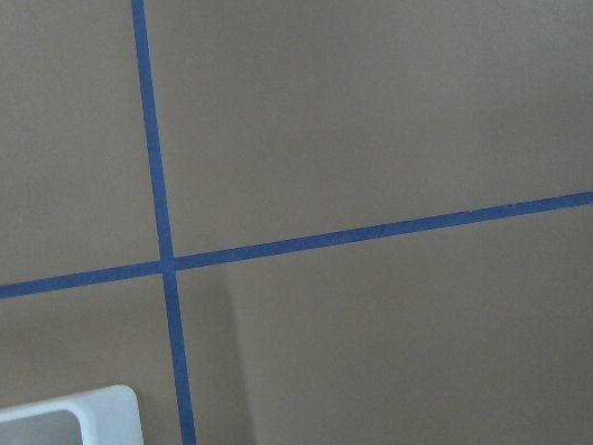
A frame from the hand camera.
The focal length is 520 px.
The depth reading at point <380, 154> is 39.9 centimeters.
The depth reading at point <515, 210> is 39.0 centimeters.
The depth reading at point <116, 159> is 40.6 centimeters.
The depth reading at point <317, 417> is 37.8 centimeters.
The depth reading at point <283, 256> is 39.3 centimeters.
